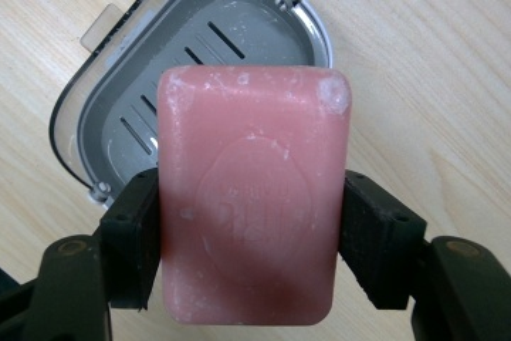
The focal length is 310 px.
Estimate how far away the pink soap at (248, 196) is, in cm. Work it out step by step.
Actual span ≈ 4.9 cm
Endpoints: (161, 196), (341, 196)
Span in pixels = 341 - 161 = 180 px
Distance = focal length · actual span / span in pixels = 310 · 4.9 / 180 = 8.4 cm
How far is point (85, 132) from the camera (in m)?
0.15
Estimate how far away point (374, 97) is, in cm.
17.4
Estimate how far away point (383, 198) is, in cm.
7.9
